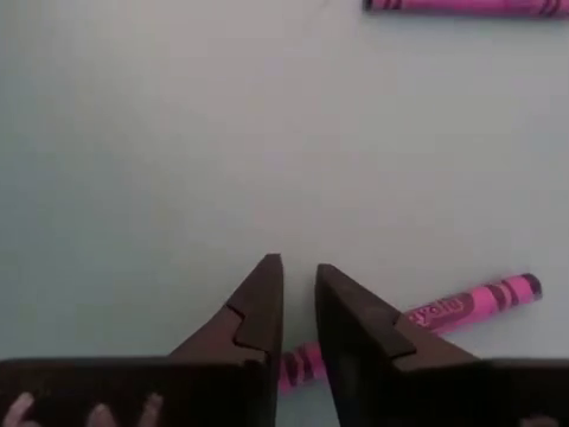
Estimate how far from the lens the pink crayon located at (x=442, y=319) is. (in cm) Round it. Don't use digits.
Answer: nine centimetres
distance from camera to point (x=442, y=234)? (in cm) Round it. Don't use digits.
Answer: ten centimetres
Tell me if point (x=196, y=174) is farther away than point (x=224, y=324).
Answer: yep
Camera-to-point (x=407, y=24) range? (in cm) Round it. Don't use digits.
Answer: twelve centimetres
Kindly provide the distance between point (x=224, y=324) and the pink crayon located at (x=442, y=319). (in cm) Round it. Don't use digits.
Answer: five centimetres
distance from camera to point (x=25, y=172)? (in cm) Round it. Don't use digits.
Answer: ten centimetres
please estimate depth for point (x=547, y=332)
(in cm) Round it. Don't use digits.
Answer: ten centimetres
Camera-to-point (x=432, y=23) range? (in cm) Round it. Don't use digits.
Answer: twelve centimetres
